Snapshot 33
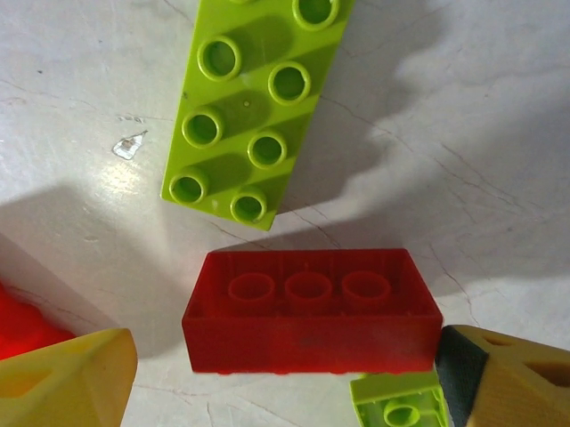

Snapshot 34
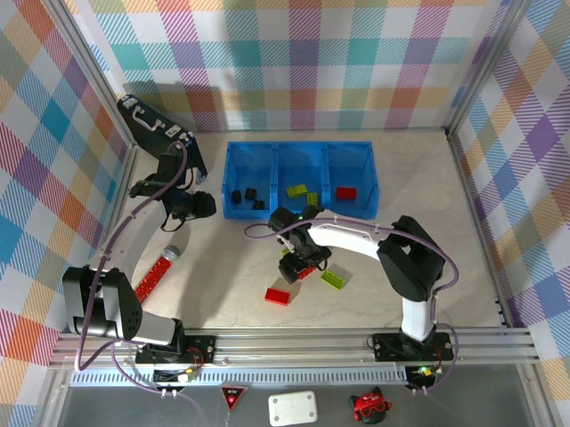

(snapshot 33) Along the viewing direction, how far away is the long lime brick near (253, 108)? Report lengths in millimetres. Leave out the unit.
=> 82
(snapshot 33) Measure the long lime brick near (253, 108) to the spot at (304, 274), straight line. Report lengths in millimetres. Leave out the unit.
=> 48
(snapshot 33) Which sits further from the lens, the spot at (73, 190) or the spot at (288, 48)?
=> spot at (73, 190)
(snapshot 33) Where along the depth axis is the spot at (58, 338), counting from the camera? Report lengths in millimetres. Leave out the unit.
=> 121
